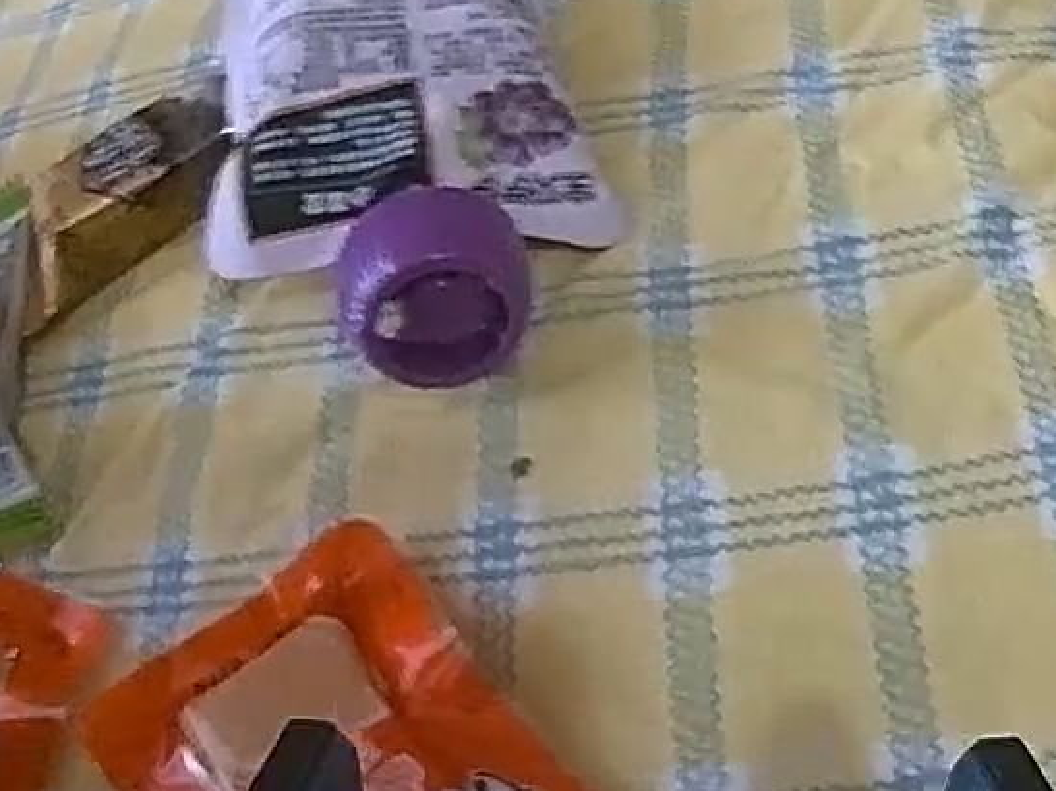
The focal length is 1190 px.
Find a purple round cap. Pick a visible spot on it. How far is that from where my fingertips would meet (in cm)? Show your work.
Where the fingertips would meet: pixel (660, 763), depth ≈ 12.9 cm
Purple round cap: pixel (438, 265), depth ≈ 17.3 cm
Forward = object depth − fingertip depth = 17.3 − 12.9 = 4.4 cm
Right of the fingertips ≈ -3.3 cm
Down from the fingertips ≈ -6.2 cm
Distance = √(forward² + right² + down²) = √(4.4² + (-3.3)² + (-6.2)²) = 8.3 cm
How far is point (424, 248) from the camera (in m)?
0.174
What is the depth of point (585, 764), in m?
0.161
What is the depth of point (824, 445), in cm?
18.2
